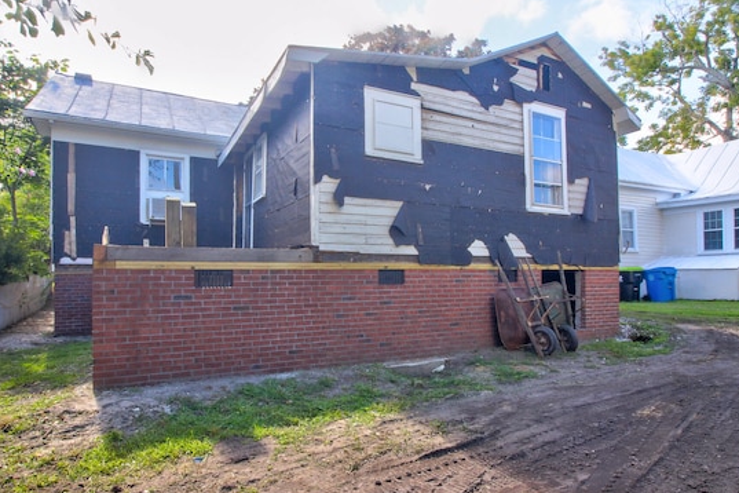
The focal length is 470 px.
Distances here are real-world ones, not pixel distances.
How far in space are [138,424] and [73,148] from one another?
28.7 ft

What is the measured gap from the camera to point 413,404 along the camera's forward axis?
5.28 m

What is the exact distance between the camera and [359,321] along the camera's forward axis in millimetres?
7124

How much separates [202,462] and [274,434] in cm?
75

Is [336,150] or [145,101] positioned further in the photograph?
[145,101]

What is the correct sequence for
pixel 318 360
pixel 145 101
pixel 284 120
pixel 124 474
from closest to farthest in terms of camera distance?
pixel 124 474 → pixel 318 360 → pixel 284 120 → pixel 145 101

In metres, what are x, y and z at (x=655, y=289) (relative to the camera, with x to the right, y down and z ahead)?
(10.38, 1.57, 17.32)

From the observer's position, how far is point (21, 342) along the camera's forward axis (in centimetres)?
1001

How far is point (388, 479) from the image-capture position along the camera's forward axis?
3410mm

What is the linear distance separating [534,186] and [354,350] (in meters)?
4.82

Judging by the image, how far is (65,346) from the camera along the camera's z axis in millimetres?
9407

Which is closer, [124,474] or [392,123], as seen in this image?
[124,474]

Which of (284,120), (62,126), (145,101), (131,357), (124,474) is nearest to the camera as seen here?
(124,474)

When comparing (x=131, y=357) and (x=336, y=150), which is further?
(x=336, y=150)

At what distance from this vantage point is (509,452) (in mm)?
3908

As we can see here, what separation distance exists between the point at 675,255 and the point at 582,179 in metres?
12.6

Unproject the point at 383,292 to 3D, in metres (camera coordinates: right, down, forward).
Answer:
(0.21, 0.71, 7.34)

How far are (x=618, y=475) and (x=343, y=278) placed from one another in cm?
435

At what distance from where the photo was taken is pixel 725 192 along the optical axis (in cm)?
1827

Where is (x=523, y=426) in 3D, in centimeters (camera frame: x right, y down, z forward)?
(147, 172, 454)

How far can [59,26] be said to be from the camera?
3324mm

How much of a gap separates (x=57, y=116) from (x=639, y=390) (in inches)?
468

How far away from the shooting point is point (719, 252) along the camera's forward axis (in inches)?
714
